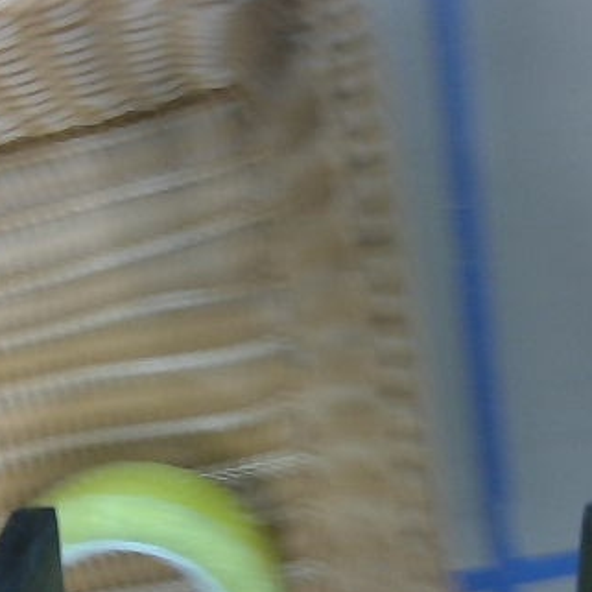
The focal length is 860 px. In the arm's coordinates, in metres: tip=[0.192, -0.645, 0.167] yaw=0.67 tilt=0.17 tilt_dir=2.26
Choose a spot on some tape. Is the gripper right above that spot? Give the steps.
Tape: pixel (153, 509)
Spot straight below the gripper: (300, 407)
Offset right in the image ≈ -0.051 m
Offset up in the image ≈ -0.031 m
Image right, in the arm's axes = (cos(yaw), sin(yaw)) = (cos(0.67), sin(0.67)) = (0.784, 0.621)
Image up, in the arm's axes = (-sin(yaw), cos(yaw)) = (-0.621, 0.784)
Move = offset right × image right + offset up × image up = -0.051 × (0.784, 0.621) + (-0.031) × (-0.621, 0.784) = (-0.021, -0.056) m
Goal = tip + move = (0.192, -0.645) + (-0.021, -0.056) = (0.171, -0.701) m
Distance to move = √((-0.021)² + (-0.056)²) = 0.060 m
Lined up (within 0.02 m)? 0.060 ≥ 0.02, so no
